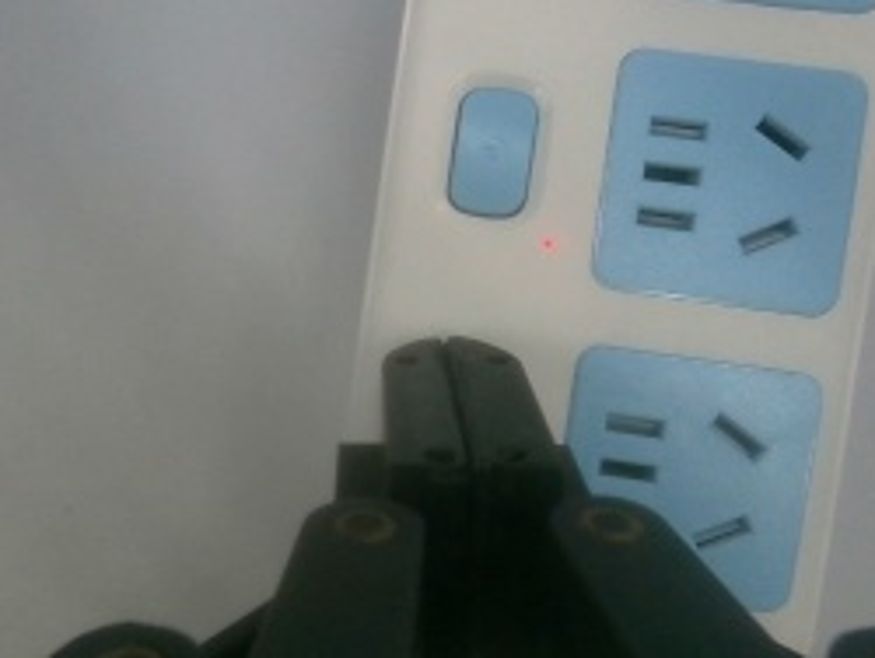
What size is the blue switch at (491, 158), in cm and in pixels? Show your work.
Actual size: about 1.9 cm
Edge pixels: (484, 216), (501, 88)
Size in the image = sqrt((501 - 484)^2 + (216 - 88)^2) = 129 px
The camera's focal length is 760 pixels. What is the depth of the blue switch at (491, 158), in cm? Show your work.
Depth = focal length * actual size / size in the image = 760 * 1.9 / 129 = 11.2 cm
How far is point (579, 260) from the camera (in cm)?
10.9
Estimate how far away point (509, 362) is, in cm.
10.7
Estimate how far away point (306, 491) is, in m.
0.14
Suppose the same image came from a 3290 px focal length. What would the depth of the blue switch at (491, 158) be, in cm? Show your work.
Depth = focal length * actual size / size in the image = 3290 * 1.9 / 129 = 48.5 cm
